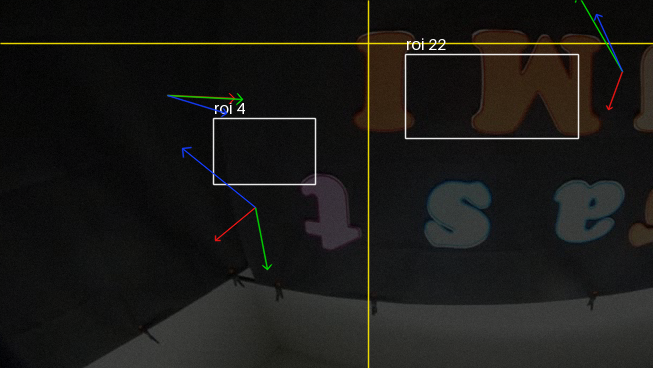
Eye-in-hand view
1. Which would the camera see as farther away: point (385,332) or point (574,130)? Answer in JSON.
{"result": "point (385,332)"}
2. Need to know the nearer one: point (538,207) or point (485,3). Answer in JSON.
{"result": "point (485,3)"}
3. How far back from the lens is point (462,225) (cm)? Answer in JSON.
{"result_cm": 91}
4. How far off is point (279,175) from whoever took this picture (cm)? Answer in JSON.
{"result_cm": 104}
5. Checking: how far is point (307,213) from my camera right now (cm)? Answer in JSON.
{"result_cm": 106}
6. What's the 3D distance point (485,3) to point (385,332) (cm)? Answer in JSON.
{"result_cm": 141}
